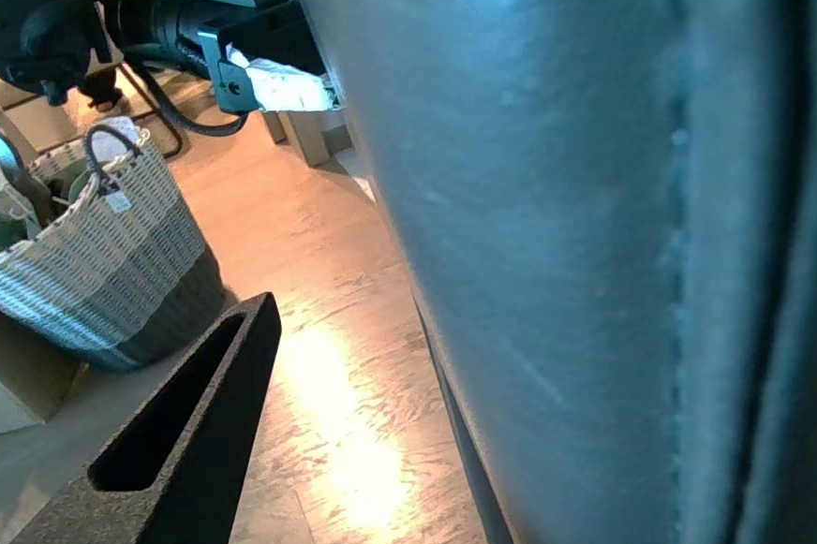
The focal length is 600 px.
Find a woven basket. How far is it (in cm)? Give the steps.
Pixel: (112, 286)
Endpoints: (5, 313), (187, 207)
Apparent size = √((187 − 5)² + (313 − 207)²) = 211 px
Physical size ≈ 37.8 cm
Distance from the camera = focal length × physical size / apparent size = 600 × 37.8 / 211 = 107.5 cm
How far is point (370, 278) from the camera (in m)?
1.33
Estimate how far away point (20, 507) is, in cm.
102.2
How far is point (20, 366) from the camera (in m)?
1.11
